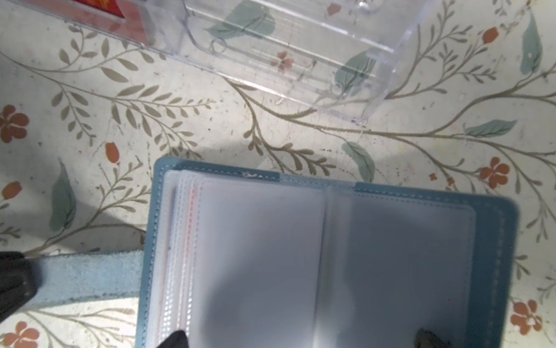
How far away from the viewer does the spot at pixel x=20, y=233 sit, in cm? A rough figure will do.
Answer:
About 14 cm.
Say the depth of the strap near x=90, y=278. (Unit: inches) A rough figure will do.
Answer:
Roughly 5 in from the viewpoint.
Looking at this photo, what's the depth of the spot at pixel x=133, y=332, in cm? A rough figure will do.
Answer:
Maybe 14 cm.
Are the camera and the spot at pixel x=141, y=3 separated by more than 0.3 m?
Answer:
Nope
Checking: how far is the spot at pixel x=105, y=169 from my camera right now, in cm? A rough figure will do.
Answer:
14 cm, roughly.
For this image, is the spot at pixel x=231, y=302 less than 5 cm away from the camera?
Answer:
Nope
